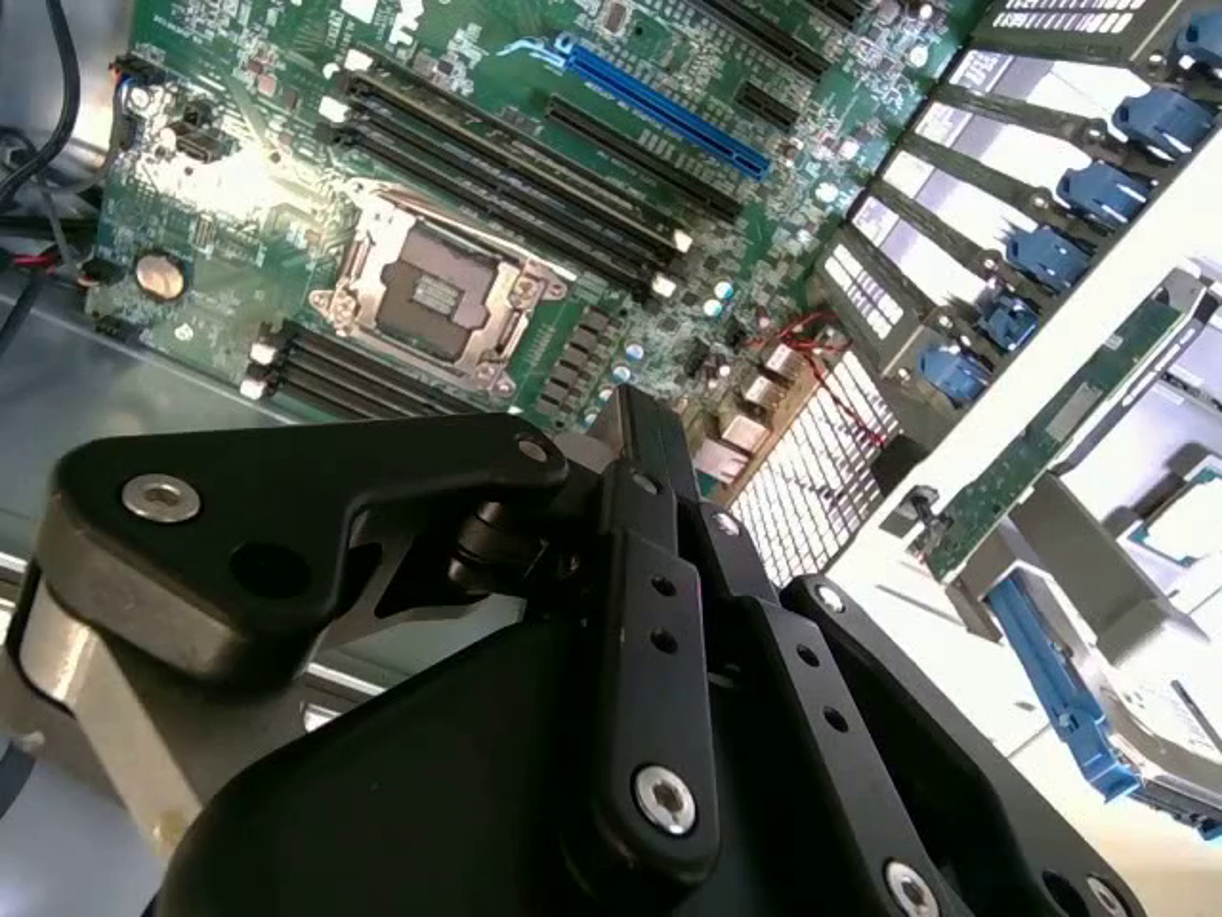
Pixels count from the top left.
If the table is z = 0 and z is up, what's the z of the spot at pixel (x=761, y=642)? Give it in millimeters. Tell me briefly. Its height is 263 mm.
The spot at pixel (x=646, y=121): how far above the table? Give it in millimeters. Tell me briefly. It's 0 mm up.
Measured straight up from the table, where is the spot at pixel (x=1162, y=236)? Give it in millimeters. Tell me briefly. Its height is 153 mm.
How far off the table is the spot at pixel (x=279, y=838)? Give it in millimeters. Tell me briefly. It's 297 mm up.
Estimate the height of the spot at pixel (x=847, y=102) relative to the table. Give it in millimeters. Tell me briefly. Its height is 0 mm.
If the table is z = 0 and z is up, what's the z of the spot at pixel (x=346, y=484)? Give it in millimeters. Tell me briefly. It's 258 mm up.
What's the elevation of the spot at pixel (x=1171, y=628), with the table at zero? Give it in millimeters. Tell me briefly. It's 133 mm up.
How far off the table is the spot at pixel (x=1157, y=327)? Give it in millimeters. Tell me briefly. Its height is 60 mm.
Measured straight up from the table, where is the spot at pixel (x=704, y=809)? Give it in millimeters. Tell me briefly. It's 291 mm up.
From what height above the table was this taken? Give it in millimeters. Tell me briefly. It's 327 mm up.
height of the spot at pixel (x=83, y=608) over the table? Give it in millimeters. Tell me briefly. Its height is 278 mm.
